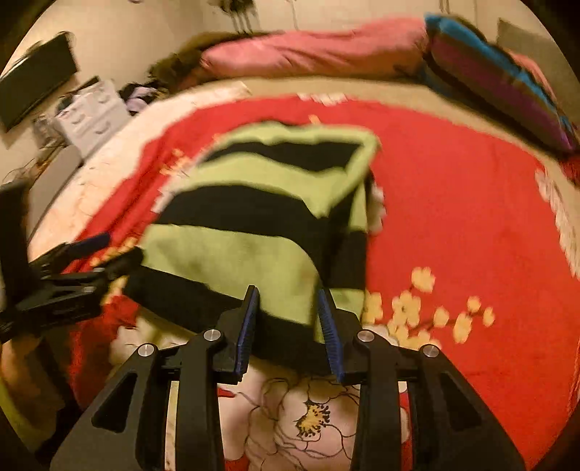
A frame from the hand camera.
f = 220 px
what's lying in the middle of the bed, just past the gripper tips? a striped garment
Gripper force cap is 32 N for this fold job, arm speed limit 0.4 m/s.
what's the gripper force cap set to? The gripper force cap is 32 N.
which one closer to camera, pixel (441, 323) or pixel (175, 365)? Pixel (175, 365).
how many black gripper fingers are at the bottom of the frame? There are two black gripper fingers.
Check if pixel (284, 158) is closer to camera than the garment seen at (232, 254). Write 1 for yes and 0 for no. 0
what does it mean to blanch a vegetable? boil briefly, then chill in ice water
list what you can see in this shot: A striped garment on a red floral bedspread, a pink bundle and a dark striped cloth at the back, a black gripper in front, and another blurry black device at the left.
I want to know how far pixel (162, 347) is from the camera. 0.161 m.
